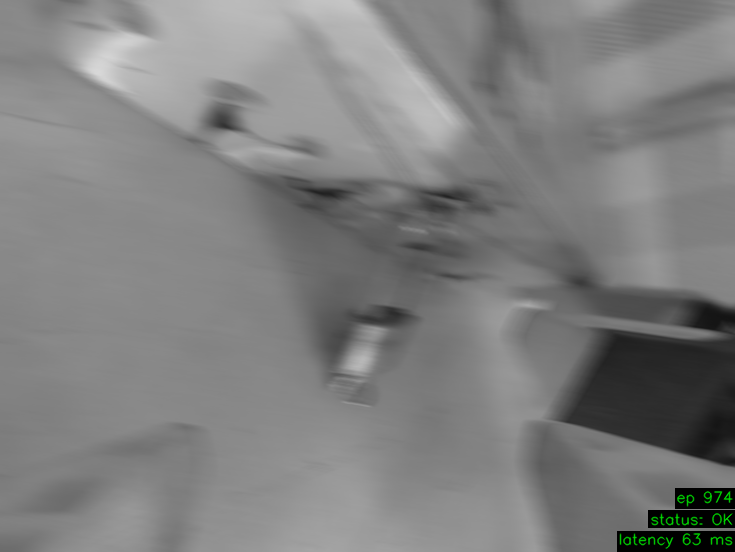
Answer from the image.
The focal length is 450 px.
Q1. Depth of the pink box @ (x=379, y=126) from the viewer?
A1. 13.1 cm.

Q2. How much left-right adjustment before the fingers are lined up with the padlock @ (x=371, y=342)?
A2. 0.4 cm right.

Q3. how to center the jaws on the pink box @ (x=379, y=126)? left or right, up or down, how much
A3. 0.5 cm right / 5.4 cm up.

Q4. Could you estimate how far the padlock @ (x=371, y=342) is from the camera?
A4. 18.0 cm.

